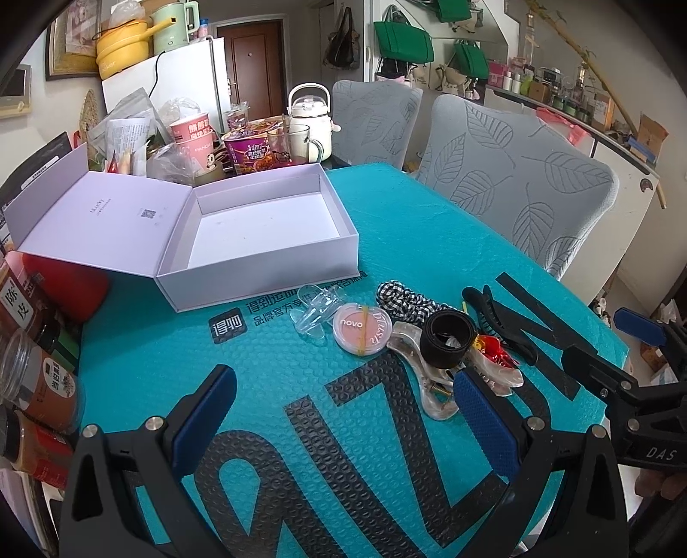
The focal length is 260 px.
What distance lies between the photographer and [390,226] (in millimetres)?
368

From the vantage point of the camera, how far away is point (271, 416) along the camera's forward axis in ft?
0.630

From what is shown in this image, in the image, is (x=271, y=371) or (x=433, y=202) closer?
(x=271, y=371)

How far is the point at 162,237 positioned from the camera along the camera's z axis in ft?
0.858

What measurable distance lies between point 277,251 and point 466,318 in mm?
180

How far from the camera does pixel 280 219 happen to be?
1.246ft

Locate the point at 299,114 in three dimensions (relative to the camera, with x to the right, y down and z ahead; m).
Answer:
(-0.093, -0.388, 0.482)

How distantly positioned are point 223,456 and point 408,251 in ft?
1.005

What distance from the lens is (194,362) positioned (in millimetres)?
222

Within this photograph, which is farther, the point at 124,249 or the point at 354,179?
the point at 354,179

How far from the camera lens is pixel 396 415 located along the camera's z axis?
7.61 inches

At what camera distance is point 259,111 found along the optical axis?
305.3cm

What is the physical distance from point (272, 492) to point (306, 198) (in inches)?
16.21

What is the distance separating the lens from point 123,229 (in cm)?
23.2

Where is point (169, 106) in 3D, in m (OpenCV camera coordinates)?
(-0.490, -0.521, 0.487)

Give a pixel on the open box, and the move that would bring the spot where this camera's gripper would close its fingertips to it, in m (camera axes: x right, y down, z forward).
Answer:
[258, 241], offset (-0.115, -0.103, 0.216)

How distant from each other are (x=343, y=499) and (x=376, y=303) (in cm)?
19.1

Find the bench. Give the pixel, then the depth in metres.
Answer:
[430,241], 0.346 metres

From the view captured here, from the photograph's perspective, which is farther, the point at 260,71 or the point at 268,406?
the point at 260,71

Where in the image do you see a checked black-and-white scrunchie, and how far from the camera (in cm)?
(406, 298), 24.7 cm
